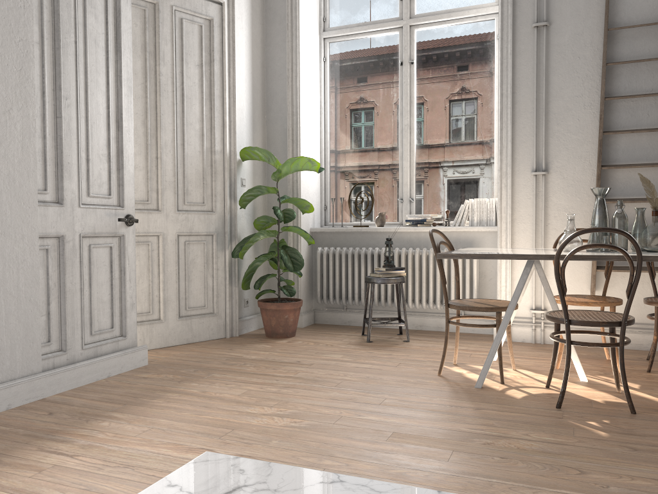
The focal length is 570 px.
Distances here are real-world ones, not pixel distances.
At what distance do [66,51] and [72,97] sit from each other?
0.26m

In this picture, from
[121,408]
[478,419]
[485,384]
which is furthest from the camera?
[485,384]

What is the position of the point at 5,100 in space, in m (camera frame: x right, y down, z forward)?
(-1.66, -0.78, 2.93)

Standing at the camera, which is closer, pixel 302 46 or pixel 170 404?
pixel 170 404

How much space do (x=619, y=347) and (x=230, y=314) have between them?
309cm

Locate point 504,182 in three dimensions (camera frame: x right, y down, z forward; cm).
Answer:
(143, -57, 464)

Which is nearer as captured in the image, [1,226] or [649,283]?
[1,226]

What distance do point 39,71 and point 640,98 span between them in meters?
4.08

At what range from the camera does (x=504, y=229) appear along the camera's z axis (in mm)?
4648

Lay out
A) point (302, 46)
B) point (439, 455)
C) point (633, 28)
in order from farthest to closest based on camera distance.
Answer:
point (302, 46)
point (633, 28)
point (439, 455)

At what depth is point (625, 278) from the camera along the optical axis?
4331 millimetres

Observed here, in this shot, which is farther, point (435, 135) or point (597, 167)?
point (435, 135)

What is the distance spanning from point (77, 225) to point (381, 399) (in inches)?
80.4

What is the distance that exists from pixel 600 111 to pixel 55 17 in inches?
147

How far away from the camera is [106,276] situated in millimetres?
3639

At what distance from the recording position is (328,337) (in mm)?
4876

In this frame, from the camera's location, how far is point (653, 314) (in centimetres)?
385

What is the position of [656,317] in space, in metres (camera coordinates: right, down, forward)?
(2.08, 0.42, 3.61)

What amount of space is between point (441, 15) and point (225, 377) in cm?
380

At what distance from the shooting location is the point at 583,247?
2.80 m

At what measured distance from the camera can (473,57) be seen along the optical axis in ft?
17.0

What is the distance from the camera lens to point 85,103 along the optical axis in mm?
3468

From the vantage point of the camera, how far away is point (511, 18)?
4.53 metres
